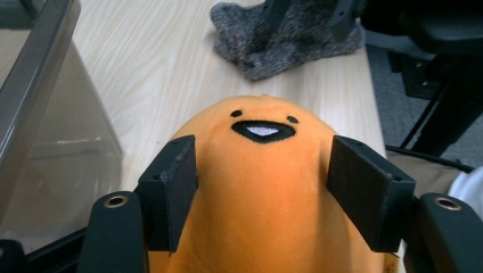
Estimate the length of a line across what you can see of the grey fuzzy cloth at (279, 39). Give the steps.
Actual size ≈ 17.2 cm
Edges: (215, 42), (362, 37)
Size in the image = sqrt((362 - 215)^2 + (42 - 37)^2) = 147 px
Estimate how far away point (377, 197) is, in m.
0.071
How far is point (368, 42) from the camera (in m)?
1.376
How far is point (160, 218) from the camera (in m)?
0.068
